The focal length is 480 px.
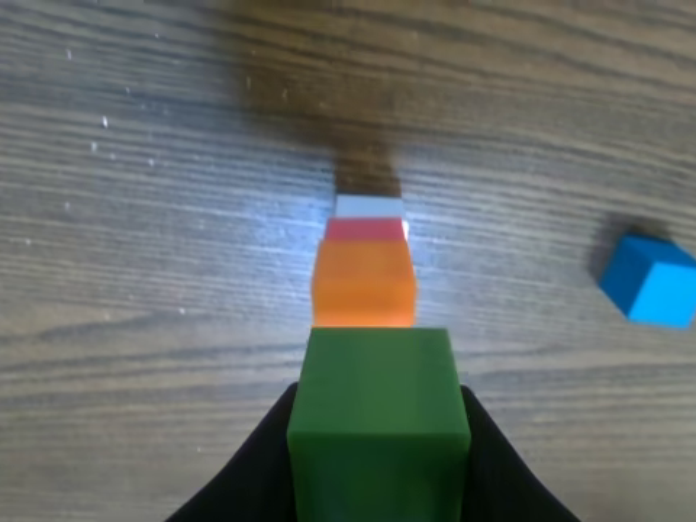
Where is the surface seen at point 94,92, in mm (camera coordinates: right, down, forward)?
(-89, -60, 172)

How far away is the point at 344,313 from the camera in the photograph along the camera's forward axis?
12.2 cm

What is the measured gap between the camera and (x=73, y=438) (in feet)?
0.80

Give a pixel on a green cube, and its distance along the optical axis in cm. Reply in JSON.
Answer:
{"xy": [379, 392], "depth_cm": 7.6}

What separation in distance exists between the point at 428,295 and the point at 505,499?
147 mm

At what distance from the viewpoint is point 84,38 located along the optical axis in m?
0.17

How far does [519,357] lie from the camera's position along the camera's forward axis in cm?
21.9

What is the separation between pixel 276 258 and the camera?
19.9cm

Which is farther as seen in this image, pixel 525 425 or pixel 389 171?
pixel 525 425

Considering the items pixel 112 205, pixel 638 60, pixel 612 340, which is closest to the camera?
pixel 638 60

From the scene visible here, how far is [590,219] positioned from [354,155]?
0.10m

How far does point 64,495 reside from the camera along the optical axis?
26.2 centimetres

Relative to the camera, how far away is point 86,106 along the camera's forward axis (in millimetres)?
174

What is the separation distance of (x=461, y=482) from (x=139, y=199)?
164 mm

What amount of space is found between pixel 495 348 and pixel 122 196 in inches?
6.76

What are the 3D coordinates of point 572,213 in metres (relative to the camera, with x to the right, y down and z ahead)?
(0.091, -0.019, 0.188)

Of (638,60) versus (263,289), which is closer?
(638,60)

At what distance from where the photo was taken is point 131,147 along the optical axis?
0.18m

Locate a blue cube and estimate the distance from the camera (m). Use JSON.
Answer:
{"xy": [654, 280], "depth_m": 0.171}
